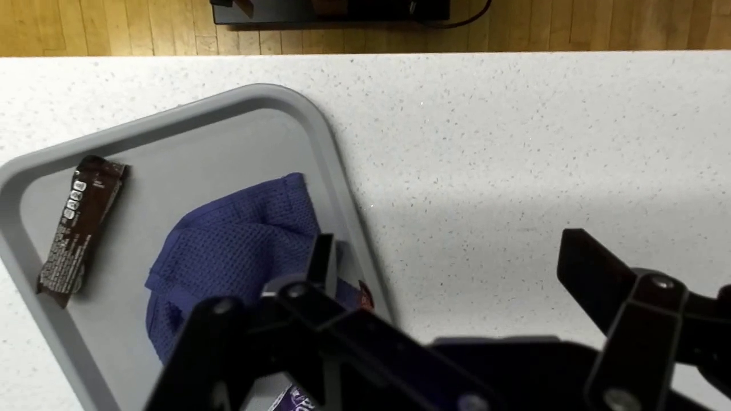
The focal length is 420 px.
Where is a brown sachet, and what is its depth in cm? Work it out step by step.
Pixel: (83, 228)
Endpoints: (51, 293), (105, 160)
Size in the image = √((105 - 51)² + (293 - 160)²) = 144 px
True size ≈ 12.5 cm
Depth = focal length · true size / size in the image = 420 · 12.5 / 144 = 36.5 cm
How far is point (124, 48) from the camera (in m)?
1.18
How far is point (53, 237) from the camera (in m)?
0.37
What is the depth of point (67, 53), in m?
1.18
